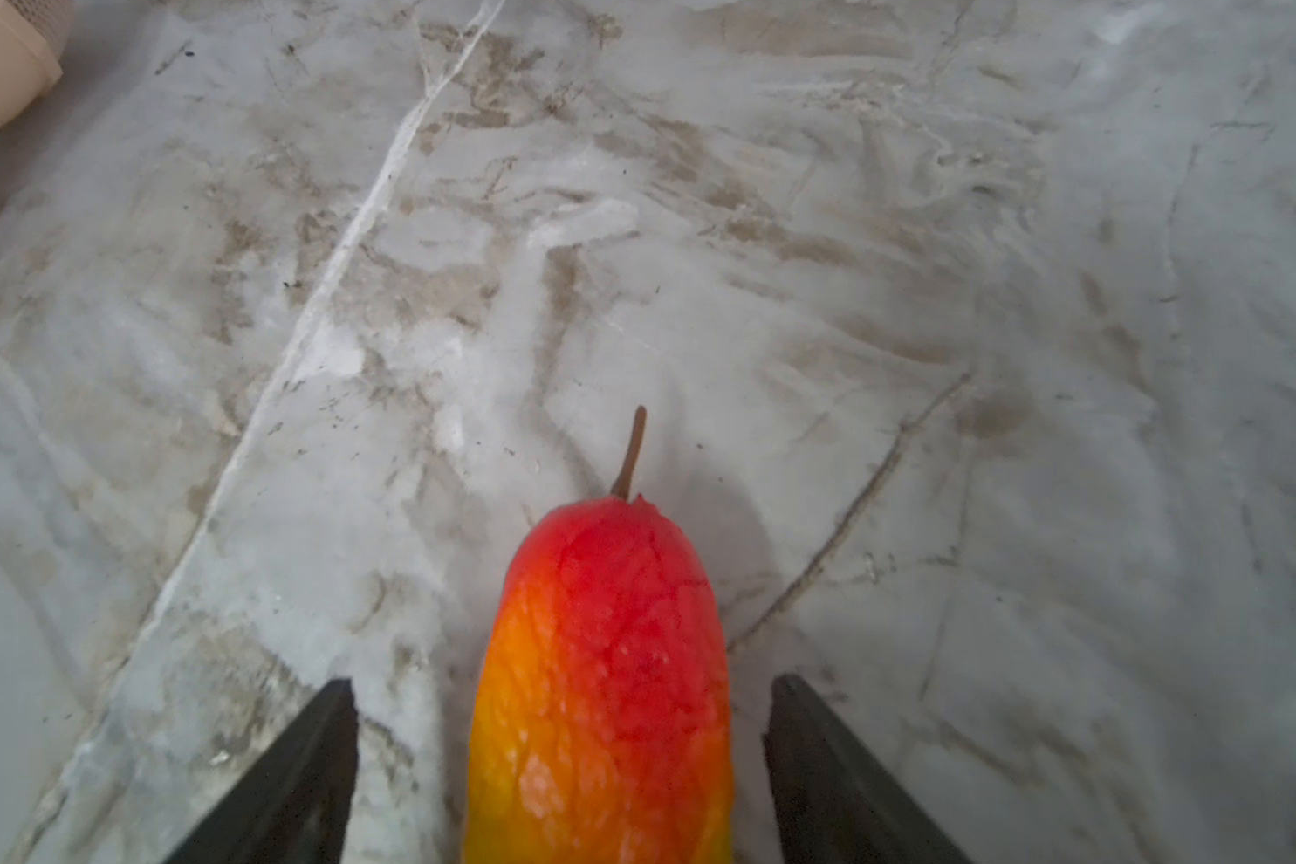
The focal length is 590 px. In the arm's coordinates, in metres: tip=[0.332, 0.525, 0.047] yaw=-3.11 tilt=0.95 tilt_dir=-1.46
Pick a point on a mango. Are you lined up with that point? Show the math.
Mango: pixel (601, 671)
Going straight down, the gripper lands at: (556, 705)
Error right in the image ~ 0.008 m
Error up in the image ~ 0.004 m
Image right, in the arm's axes = (cos(yaw), sin(yaw)) = (cos(-3.11), sin(-3.11)) = (-1.000, -0.032)
Image up, in the arm's axes = (-sin(yaw), cos(yaw)) = (0.032, -1.000)
Move = error right * image right + error up * image up = 0.008 * (-1.000, -0.032) + 0.004 * (0.032, -1.000) = (-0.008, -0.004) m
New position = tip + move = (0.332, 0.525) + (-0.008, -0.004) = (0.324, 0.521) m
Distance to move = sqrt((-0.008)**2 + (-0.004)**2) = 0.009 m
Lined up (within 0.02 m)? 0.009 < 0.02, so yes
